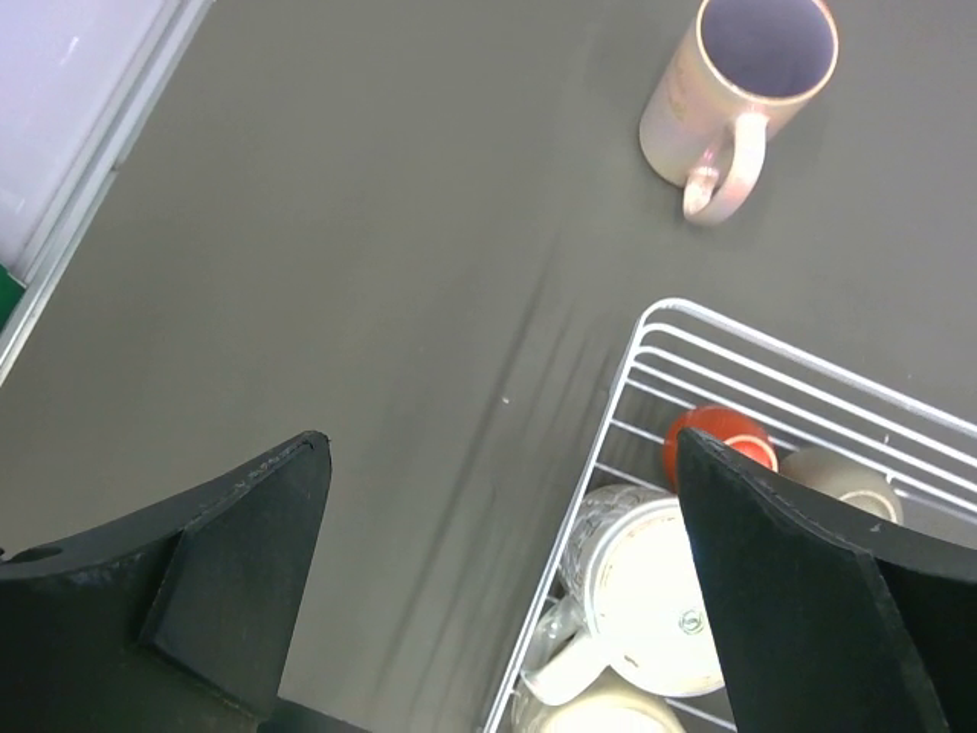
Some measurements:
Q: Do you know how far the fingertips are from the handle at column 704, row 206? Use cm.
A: 32
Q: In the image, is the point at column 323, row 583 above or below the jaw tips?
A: below
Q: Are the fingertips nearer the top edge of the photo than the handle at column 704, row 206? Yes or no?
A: no
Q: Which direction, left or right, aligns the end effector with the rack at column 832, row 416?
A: right
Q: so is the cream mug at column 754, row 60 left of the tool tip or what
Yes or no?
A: no
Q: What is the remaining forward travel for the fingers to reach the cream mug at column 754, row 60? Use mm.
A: 323
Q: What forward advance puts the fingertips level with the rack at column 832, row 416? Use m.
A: 0.17
